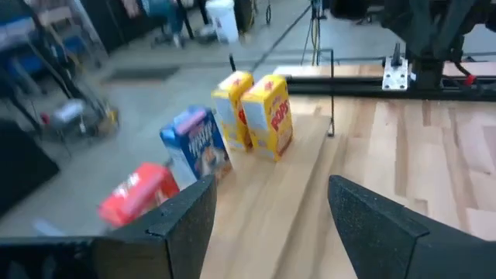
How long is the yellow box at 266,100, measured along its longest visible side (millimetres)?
134 mm
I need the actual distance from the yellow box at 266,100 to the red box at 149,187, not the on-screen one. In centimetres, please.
19.3 cm
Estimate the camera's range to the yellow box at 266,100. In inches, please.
14.1 in
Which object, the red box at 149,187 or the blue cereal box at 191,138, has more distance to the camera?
the blue cereal box
